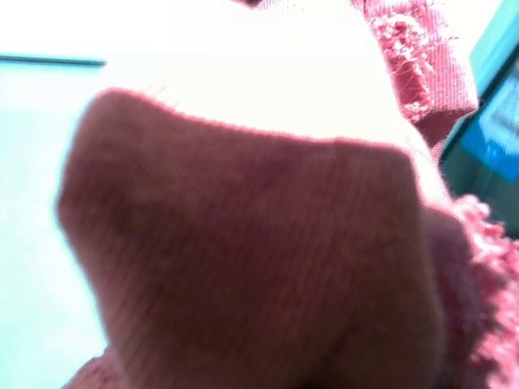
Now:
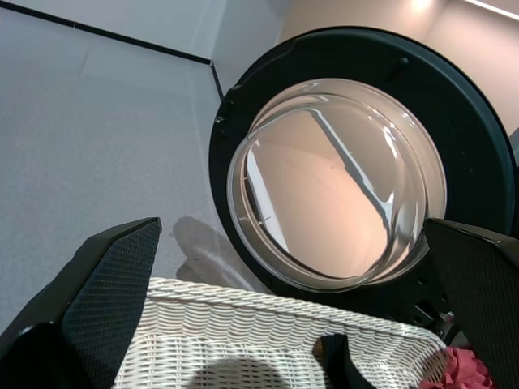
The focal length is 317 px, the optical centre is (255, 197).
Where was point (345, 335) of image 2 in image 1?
out of view
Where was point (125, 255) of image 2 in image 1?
on the gripper
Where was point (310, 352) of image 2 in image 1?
out of view
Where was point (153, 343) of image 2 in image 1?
out of view
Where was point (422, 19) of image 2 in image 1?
out of view
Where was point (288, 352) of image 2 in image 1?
out of view
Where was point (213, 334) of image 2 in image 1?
out of view
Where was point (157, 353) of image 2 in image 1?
out of view
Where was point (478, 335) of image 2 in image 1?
on the gripper
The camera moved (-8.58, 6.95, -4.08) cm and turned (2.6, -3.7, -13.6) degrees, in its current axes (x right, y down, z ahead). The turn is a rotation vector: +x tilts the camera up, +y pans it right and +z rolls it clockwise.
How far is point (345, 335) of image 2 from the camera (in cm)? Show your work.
Same point in image 1: out of view, so can't triangulate
Depth by eye ≈ 32.8 cm
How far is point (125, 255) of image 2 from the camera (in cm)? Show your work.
Same point in image 1: it moves with the camera, so can't triangulate
Depth by eye ≈ 8.8 cm
